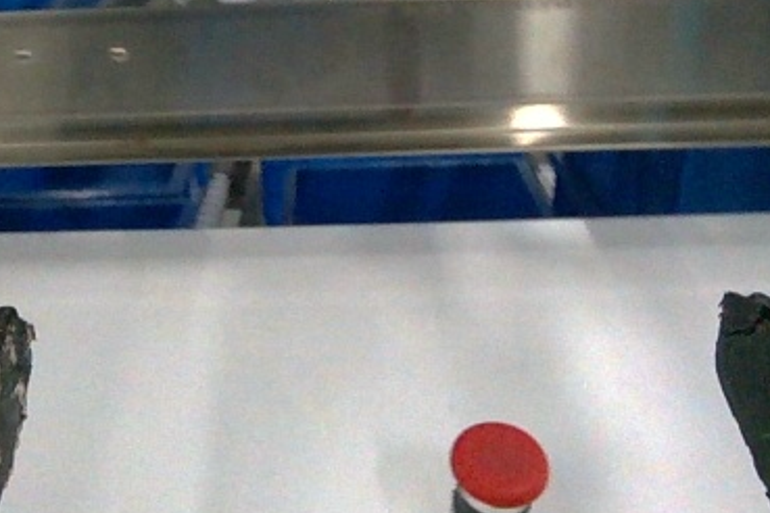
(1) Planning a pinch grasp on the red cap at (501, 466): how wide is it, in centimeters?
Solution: 3.7 centimeters.
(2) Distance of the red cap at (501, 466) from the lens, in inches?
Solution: 12.9 inches.
